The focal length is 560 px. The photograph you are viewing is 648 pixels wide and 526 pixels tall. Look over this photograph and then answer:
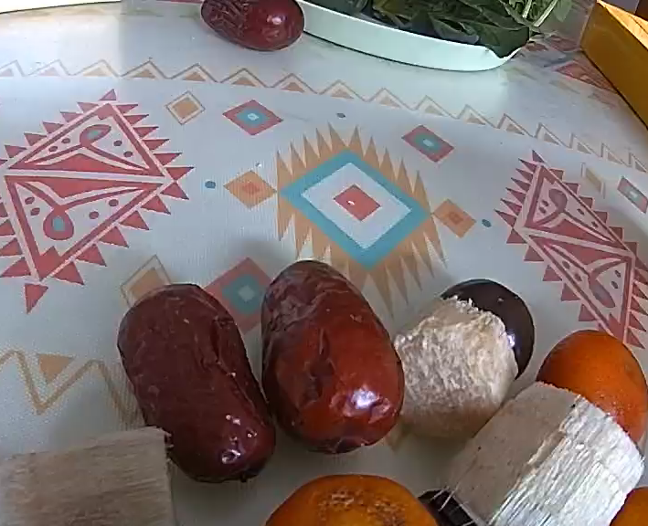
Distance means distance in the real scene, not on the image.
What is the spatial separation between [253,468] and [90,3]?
27.9 centimetres

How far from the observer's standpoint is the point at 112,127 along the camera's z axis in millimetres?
194

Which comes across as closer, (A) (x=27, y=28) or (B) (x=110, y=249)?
(B) (x=110, y=249)

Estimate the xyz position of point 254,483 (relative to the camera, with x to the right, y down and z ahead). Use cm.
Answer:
(-1.4, 4.8, 11.6)

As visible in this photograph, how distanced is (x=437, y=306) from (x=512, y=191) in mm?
114

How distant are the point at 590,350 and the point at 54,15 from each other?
11.46 inches

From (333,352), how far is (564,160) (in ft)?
0.638

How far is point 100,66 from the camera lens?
0.740 feet

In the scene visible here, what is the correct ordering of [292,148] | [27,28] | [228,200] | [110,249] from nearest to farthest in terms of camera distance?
[110,249] < [228,200] < [292,148] < [27,28]

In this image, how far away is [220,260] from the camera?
159mm

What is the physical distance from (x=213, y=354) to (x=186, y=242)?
0.062 meters

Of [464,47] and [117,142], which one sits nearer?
[117,142]

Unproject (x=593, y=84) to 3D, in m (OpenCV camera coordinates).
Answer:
(0.191, -0.123, 0.342)

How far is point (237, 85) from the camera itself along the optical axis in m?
0.230

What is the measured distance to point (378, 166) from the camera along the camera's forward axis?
0.681ft

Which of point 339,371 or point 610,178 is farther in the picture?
point 610,178

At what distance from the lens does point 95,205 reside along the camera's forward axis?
164mm

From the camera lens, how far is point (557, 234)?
207 mm

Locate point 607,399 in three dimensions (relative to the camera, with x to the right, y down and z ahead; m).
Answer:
(0.071, 0.029, 0.121)

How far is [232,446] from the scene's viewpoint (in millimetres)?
100

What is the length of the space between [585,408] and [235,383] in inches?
2.75

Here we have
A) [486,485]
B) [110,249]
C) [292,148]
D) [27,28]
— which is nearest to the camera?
[486,485]

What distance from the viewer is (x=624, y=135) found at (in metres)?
0.297
